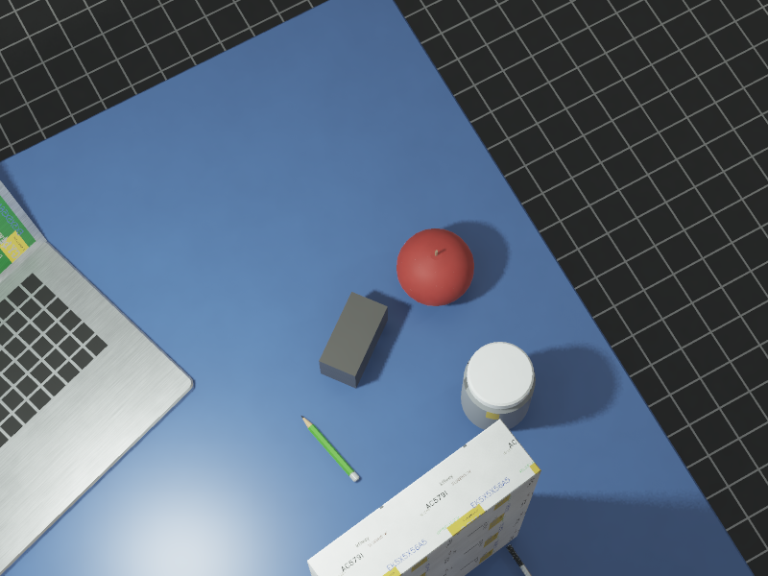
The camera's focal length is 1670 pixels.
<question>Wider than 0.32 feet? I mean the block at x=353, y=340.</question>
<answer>no</answer>
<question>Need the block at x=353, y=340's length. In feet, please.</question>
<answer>Lengthwise, the block at x=353, y=340 comes in at around 0.3 feet.</answer>
